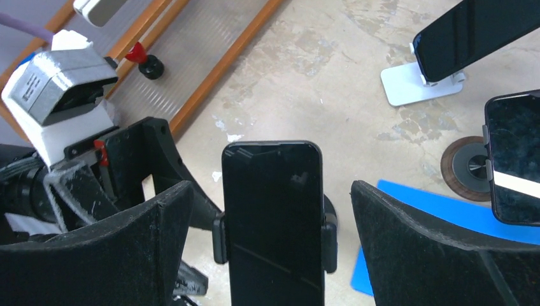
[request] to reach the blue sheet located at (471, 216) do the jaws go right? Reply YES or NO.
[reply] YES
[request] From the wrist camera, does the white stand located at (407, 87) show up left or right of the gripper?
[reply] right
[request] what sideways move puts the gripper in line with the black phone located at (512, 111)?
[reply] right: 10.8 inches
[request] What's the approach distance from the fingertips to the white stand located at (407, 87)?
[reply] 10.7 inches
